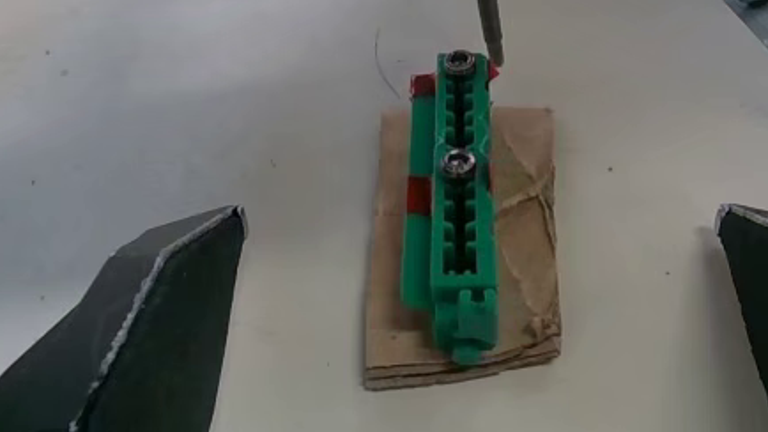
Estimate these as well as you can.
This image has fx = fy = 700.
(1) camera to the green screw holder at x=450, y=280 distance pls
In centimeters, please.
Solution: It's 9.1cm away.
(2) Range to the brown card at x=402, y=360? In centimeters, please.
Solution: Looks like 9.5cm.
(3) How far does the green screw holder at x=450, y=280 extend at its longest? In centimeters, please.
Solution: Around 4.6cm long.
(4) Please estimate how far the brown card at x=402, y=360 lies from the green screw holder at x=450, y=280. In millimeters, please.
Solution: About 14mm, straight-line.
